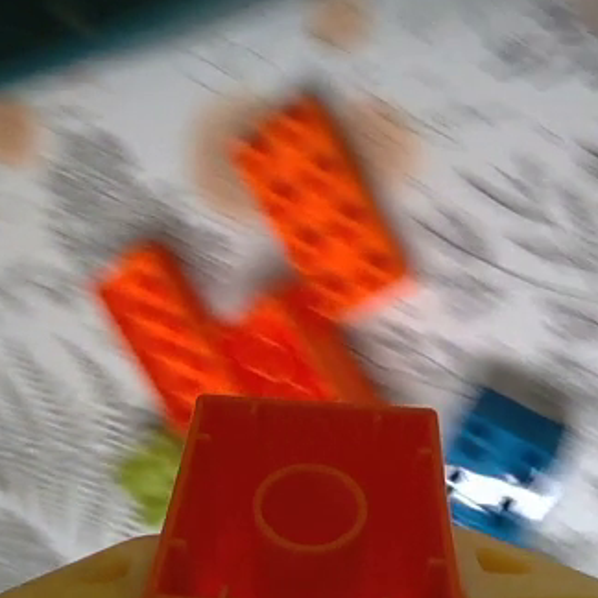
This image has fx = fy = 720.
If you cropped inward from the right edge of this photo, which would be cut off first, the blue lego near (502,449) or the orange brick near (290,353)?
the blue lego
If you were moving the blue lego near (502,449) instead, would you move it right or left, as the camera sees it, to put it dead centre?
left
